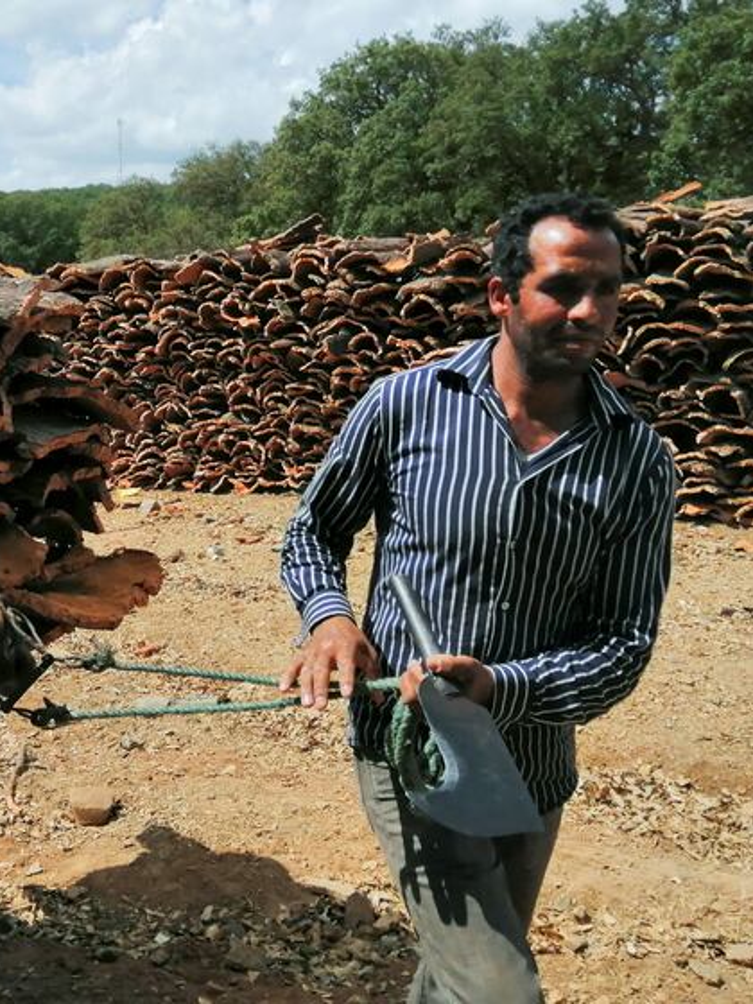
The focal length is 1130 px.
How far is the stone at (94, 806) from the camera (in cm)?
508.6
